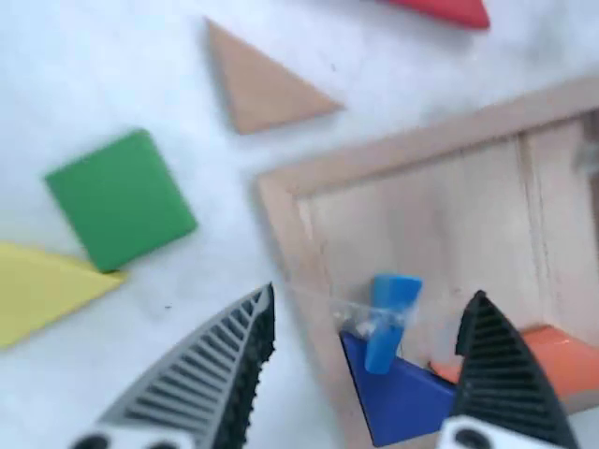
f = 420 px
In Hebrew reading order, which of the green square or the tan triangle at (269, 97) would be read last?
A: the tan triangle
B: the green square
B
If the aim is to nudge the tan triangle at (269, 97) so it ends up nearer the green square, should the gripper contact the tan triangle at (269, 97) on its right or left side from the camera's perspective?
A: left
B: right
B
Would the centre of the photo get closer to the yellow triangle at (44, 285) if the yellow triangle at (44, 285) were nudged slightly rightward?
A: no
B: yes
B
